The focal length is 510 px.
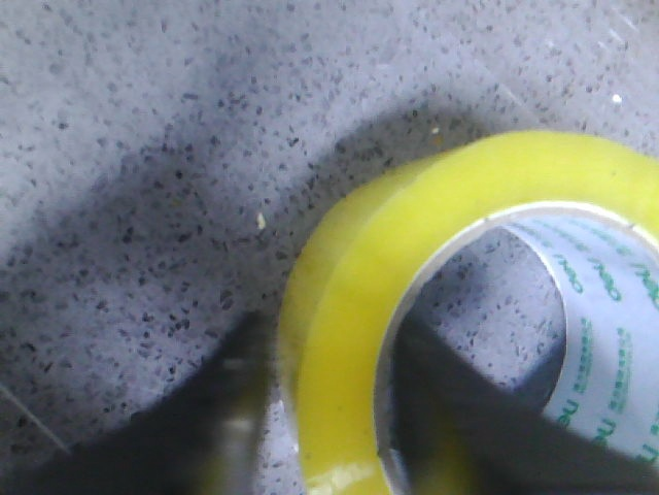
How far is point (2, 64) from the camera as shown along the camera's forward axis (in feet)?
0.405

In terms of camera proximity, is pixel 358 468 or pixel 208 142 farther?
pixel 208 142

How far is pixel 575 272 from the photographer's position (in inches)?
5.79

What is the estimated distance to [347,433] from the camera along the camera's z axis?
98 mm

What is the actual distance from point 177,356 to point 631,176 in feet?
0.382

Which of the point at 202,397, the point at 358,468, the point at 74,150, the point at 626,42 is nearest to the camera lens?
the point at 202,397

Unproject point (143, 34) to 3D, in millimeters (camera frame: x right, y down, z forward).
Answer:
(-47, -49, 130)

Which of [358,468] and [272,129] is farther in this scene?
[272,129]

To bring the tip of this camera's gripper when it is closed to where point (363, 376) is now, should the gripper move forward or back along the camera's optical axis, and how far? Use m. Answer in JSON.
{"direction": "back", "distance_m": 0.019}

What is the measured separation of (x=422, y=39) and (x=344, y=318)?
0.088 meters

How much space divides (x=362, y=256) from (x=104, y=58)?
85mm

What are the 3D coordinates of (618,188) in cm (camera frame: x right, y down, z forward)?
(6.1, -0.8, 10.9)

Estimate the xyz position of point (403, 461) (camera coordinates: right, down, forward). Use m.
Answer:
(0.016, 0.051, 0.111)

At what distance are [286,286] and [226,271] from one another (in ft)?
0.055

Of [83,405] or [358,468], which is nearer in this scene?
[358,468]

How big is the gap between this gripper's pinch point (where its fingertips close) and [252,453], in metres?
0.041

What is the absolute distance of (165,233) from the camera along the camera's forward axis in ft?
0.434

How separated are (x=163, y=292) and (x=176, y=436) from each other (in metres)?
0.073

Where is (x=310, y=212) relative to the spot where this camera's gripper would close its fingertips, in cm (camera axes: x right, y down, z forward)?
(-0.5, -3.7, 2.4)

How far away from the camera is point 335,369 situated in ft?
0.317

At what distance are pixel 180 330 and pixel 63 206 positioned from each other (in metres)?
0.043

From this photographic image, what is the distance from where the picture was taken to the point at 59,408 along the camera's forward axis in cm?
12.9

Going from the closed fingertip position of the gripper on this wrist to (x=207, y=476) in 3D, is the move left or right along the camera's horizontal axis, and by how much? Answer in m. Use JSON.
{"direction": "left", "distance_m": 0.018}

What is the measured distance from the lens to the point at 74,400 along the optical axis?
0.425 ft

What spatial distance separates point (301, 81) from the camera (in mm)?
138

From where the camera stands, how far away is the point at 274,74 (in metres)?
0.137

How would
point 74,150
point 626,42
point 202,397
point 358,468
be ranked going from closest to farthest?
point 202,397
point 358,468
point 74,150
point 626,42
